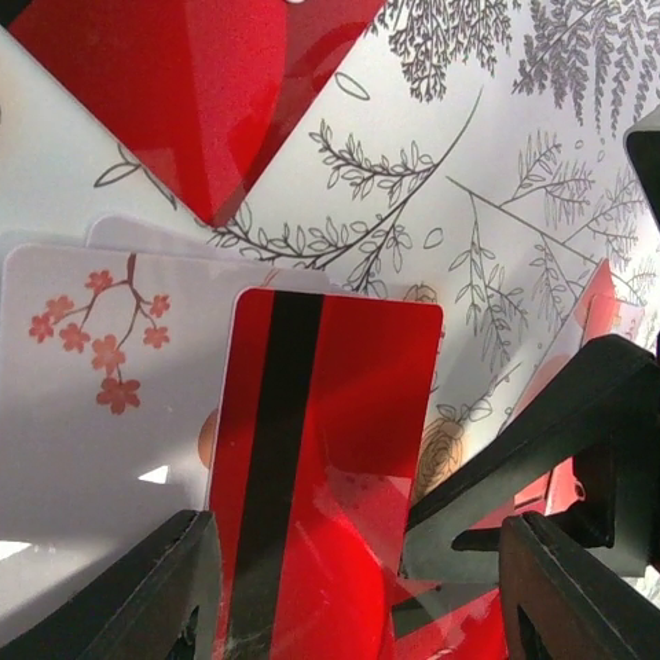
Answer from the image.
Question: how much do we shift the wrist sideways to center the fingers on the red card at pixel <333, 354>
Answer: Just about 0.5 centimeters left.

Question: Give me the depth of the red card at pixel <333, 354>.
Answer: Close to 11.1 centimeters.

Question: How much should the hand move up or down, in its own frame, to line up with the red card at pixel <333, 354>?
Answer: Around 2.0 centimeters up, I think.

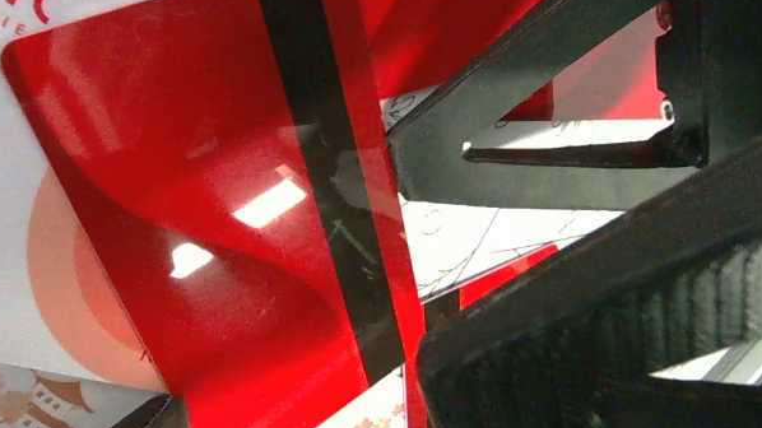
Question: how much do we shift the wrist sideways to center the fingers on the red card at pixel <199, 94>
Answer: Just about 2.3 centimeters left.

Question: Give me the depth of the red card at pixel <199, 94>.
Answer: Close to 8.3 centimeters.

Question: How much should the hand move up or down, in its own frame, to line up with the red card at pixel <199, 94>?
Answer: Around 5.4 centimeters up, I think.

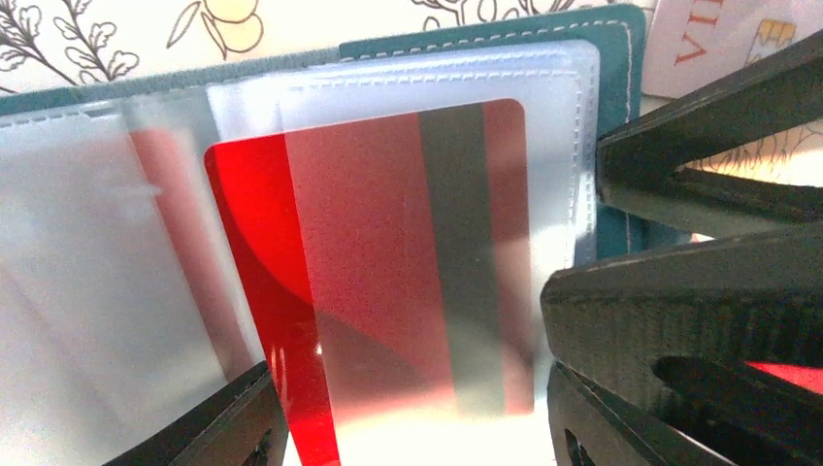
Question: how much do we shift the wrist sideways to center the fingers on the card at pixel <712, 36>
Answer: Just about 5.9 centimeters right.

Question: Give me the depth of the card at pixel <712, 36>.
Answer: Close to 8.5 centimeters.

Question: How much should the hand move up or down, in its own frame, to line up with the card at pixel <712, 36>?
Answer: Around 7.2 centimeters up, I think.

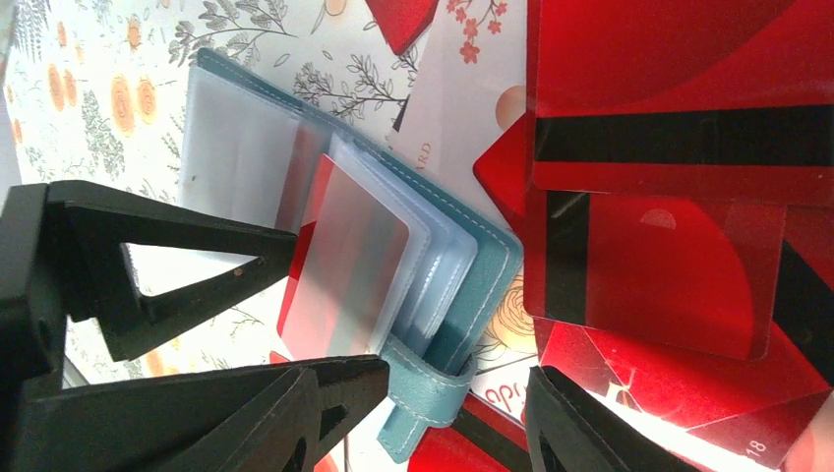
Question: how much do we shift the wrist sideways to center the fingers on the card holder at pixel <424, 390>
Answer: Just about 0.1 centimeters left.

Question: Give me the depth of the card holder at pixel <424, 390>.
Answer: Close to 12.9 centimeters.

Question: How much should the hand move up or down, in its own frame, to line up with the card holder at pixel <424, 390>?
Answer: Around 2.5 centimeters down, I think.

